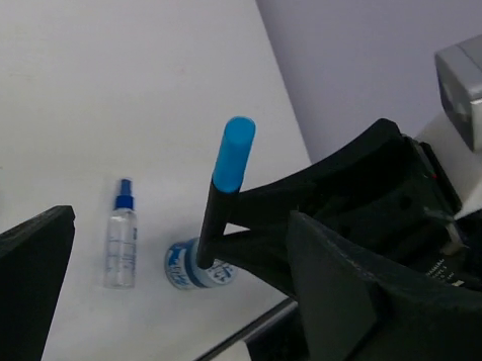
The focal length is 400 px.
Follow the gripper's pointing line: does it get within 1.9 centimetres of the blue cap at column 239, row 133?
No.

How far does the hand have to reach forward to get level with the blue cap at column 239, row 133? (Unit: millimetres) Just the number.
56

